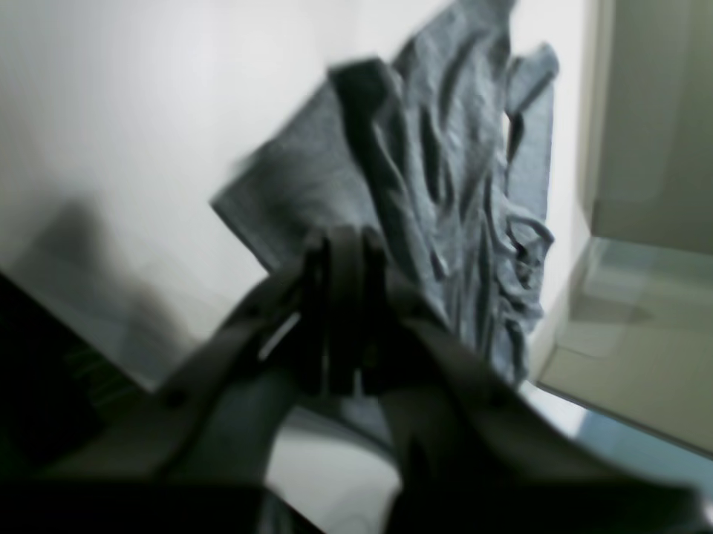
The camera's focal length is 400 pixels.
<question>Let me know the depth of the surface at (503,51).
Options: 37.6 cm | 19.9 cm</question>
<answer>37.6 cm</answer>
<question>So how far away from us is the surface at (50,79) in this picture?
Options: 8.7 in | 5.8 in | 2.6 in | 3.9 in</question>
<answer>5.8 in</answer>
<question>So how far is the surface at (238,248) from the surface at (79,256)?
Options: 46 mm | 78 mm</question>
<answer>78 mm</answer>
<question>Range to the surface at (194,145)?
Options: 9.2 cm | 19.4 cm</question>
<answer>19.4 cm</answer>
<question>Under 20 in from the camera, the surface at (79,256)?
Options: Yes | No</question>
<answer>Yes</answer>
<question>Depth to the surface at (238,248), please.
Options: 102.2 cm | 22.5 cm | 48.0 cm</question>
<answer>22.5 cm</answer>
